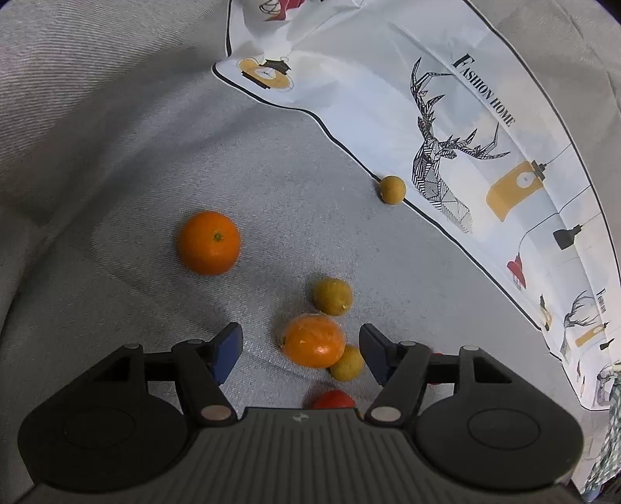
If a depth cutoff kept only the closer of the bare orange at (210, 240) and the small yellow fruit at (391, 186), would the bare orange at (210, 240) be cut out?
no
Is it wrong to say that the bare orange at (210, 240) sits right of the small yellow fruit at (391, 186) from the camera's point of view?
yes
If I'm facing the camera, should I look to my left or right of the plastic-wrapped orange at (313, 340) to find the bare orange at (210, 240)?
right
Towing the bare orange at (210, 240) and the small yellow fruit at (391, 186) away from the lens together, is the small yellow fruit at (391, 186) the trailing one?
no
